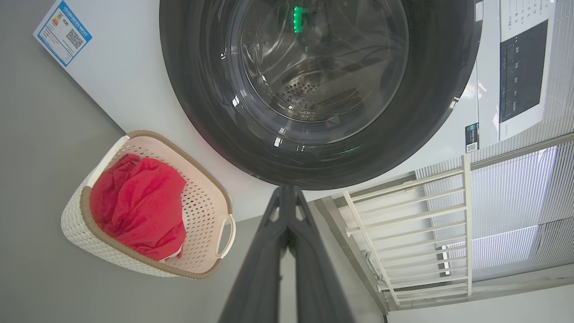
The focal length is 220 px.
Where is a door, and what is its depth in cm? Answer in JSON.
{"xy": [202, 89], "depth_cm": 38.1}
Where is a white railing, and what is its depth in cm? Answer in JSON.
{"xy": [413, 216], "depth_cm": 164.9}
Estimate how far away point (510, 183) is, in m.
1.47
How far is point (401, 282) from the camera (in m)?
2.03
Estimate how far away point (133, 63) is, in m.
0.40
